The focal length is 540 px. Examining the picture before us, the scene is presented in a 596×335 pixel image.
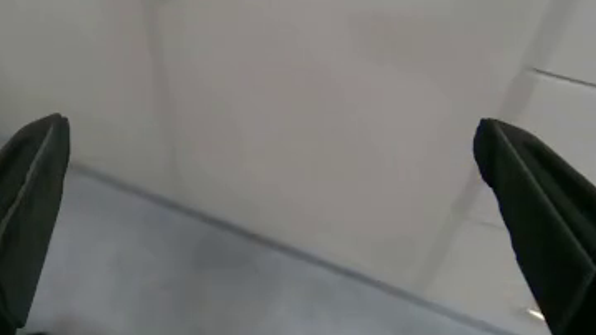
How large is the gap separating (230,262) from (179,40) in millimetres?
437

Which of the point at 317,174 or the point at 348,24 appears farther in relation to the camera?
the point at 317,174

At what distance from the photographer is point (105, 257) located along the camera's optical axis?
93.2 cm

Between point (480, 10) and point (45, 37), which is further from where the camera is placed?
point (45, 37)

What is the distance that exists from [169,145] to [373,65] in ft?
1.270

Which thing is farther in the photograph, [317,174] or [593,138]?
[317,174]

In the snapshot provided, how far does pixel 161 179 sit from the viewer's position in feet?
3.091

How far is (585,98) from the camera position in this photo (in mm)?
534

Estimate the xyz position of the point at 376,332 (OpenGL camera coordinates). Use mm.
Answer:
(122, -261, -891)

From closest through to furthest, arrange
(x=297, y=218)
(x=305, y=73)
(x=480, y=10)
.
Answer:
(x=480, y=10), (x=305, y=73), (x=297, y=218)

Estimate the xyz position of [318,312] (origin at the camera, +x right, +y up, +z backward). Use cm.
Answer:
(3.0, -23.6, -90.3)

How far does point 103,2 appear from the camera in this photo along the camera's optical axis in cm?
63.4

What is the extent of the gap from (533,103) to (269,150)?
0.343 meters

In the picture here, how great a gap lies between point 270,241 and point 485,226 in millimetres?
378

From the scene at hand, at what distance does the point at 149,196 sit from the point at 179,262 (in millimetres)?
150

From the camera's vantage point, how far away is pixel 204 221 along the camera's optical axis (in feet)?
3.230

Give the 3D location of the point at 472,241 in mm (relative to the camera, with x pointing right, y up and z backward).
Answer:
(236, -100, -777)

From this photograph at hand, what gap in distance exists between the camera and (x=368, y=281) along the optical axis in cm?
94.2

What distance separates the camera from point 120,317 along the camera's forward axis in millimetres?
876

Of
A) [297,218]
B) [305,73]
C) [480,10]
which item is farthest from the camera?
[297,218]

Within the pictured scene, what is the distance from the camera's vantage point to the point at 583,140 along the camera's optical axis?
1.888 feet

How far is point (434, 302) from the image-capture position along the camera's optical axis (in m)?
0.929

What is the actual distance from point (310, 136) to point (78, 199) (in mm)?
525
